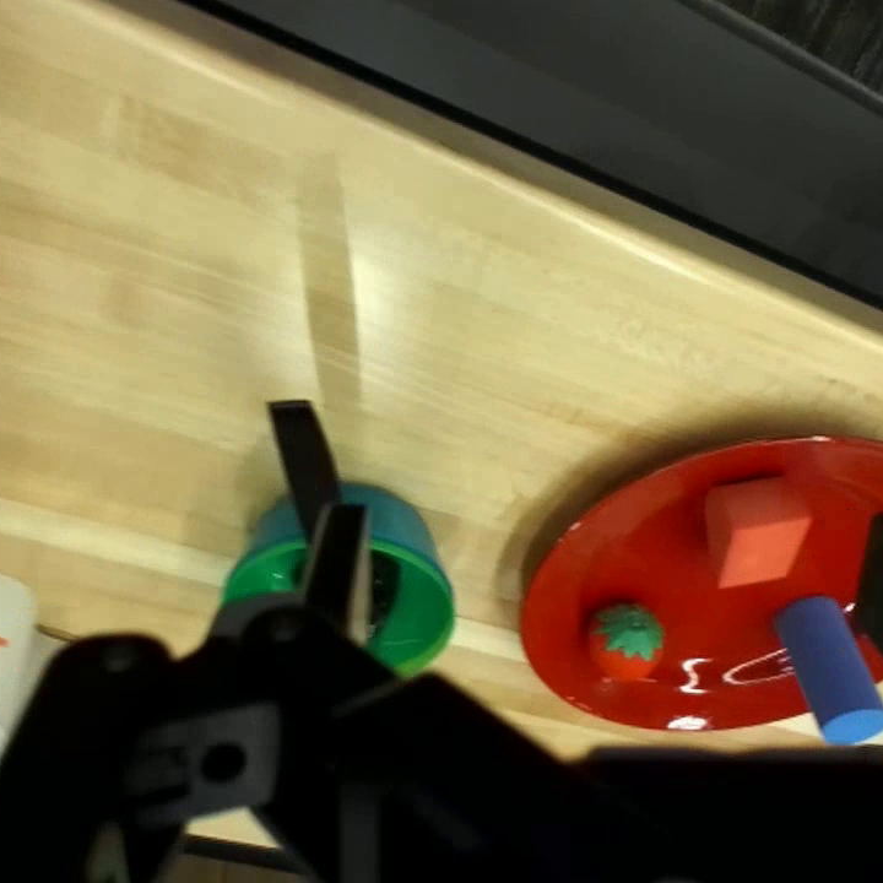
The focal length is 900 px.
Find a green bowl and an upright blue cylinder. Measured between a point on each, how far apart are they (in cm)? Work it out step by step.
Green bowl: pixel (418, 607), depth ≈ 47.7 cm
Upright blue cylinder: pixel (827, 667), depth ≈ 50.1 cm
Gap in the image plane ≈ 23.0 cm
Depth gap = 50.1 - 47.7 = 2.4 cm
Distance = √(gap in the image plane² + depth gap²) = √(23.0² + 2.4²) = 23.1 cm
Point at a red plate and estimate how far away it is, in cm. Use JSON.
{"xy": [673, 515], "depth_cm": 48.3}
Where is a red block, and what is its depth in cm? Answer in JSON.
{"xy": [758, 530], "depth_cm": 43.6}
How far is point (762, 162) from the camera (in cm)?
150.0
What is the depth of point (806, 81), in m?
1.418
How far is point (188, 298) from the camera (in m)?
0.391
